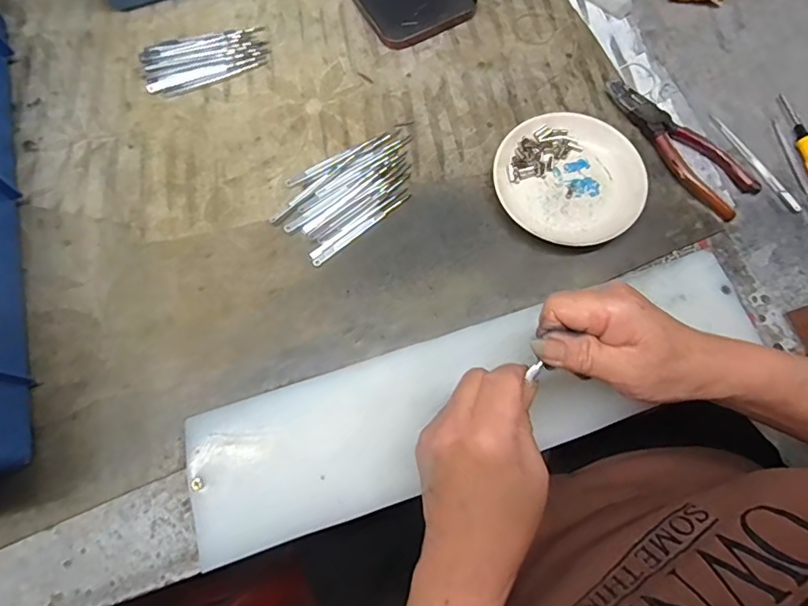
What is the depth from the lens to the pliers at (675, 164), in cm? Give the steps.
Edge pixels: (608, 95), (734, 208)
Real size across the line of sight ≈ 14.7 cm
Size in pixels = √((734 − 608)² + (208 − 95)²) = 169 px
Focal length ≈ 520 px
Distance = focal length × real size / size in pixels = 520 × 14.7 / 169 = 45.2 cm
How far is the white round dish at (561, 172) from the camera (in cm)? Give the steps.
Edge pixels: (492, 180), (648, 180)
Real size across the line of sight ≈ 13.0 cm
Size in pixels = 648 − 492 = 156 px
Distance = focal length × real size / size in pixels = 520 × 13.0 / 156 = 43.3 cm
